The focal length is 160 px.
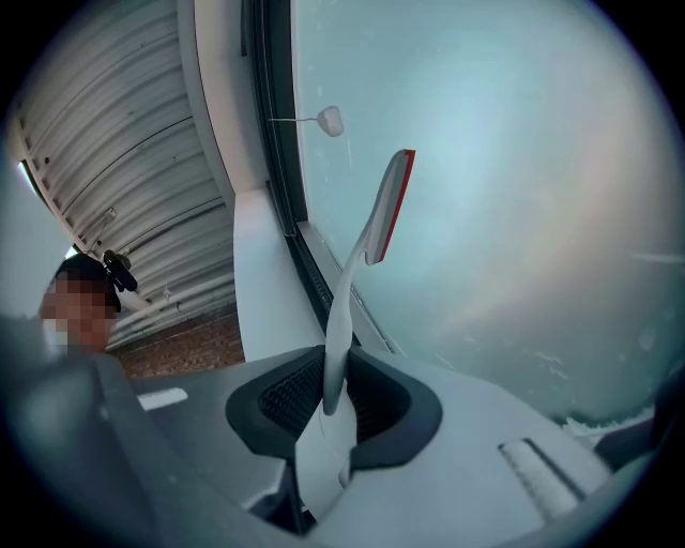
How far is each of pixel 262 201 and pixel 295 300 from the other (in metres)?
0.706

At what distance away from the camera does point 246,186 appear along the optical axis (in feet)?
3.174

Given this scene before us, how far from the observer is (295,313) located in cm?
48.6

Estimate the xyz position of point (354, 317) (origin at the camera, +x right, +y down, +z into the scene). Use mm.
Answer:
(35, 123, 394)

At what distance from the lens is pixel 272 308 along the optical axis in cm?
48.9

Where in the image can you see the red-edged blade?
(387, 209)

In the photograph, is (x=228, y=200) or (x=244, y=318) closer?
(x=244, y=318)

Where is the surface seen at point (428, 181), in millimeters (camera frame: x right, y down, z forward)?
(77, -77, 122)

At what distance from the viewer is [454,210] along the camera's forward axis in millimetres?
110

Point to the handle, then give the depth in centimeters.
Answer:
[340, 333], 10.0 centimeters

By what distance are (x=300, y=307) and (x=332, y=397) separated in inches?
16.94

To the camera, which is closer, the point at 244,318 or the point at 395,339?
the point at 395,339

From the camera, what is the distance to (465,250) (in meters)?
0.113

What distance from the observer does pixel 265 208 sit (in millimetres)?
836

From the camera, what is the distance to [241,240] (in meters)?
0.674

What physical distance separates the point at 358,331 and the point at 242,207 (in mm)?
944

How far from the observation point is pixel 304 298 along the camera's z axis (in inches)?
20.46

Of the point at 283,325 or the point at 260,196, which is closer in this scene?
the point at 283,325

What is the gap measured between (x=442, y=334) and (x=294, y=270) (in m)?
0.518
